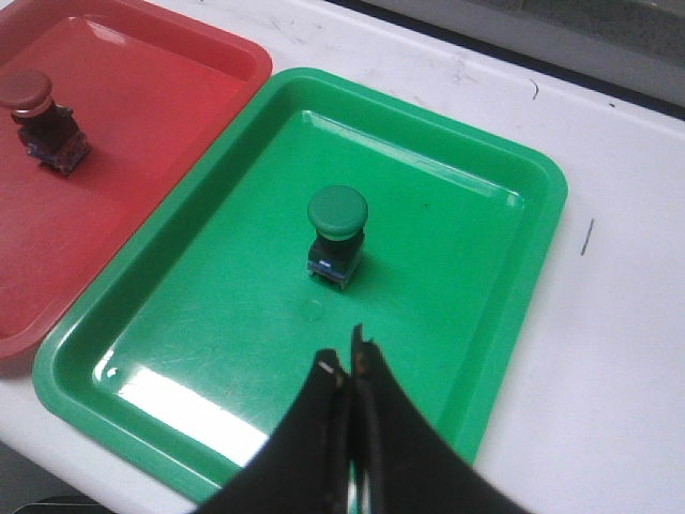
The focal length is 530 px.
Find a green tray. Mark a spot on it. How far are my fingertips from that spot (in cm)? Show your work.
Where the fingertips would meet: at (352, 389), depth: about 11.7 cm
Green tray: at (179, 359), depth: about 34.8 cm
Ahead = object depth - fingertip depth = 34.8 - 11.7 = 23.1 cm
Right of the fingertips: about -10.8 cm
Down from the fingertips: about 4.3 cm
Total distance = sqrt(ahead^2 + right^2 + down^2) = sqrt(23.1^2 + (-10.8)^2 + 4.3^2) = 25.9 cm
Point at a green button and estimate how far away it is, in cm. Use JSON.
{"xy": [338, 209], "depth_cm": 32.6}
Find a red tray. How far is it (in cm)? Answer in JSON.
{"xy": [153, 80], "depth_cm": 48.2}
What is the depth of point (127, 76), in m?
0.48
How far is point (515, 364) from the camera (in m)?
0.36
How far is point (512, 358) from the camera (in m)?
0.36
